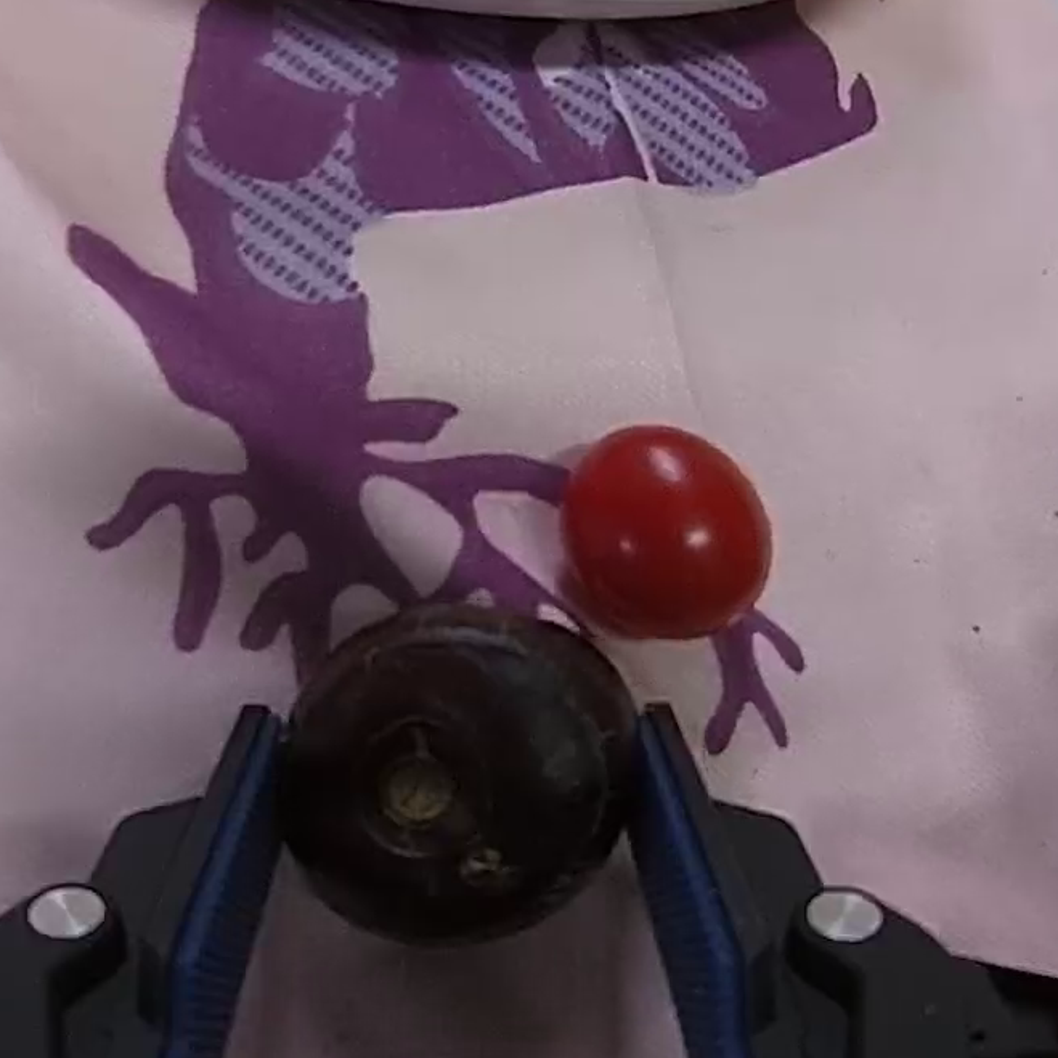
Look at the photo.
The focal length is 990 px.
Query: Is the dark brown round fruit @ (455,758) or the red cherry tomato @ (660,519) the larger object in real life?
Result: the dark brown round fruit
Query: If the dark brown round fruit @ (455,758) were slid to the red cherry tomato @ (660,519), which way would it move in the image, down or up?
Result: up
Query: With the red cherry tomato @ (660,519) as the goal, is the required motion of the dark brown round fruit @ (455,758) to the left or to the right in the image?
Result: right
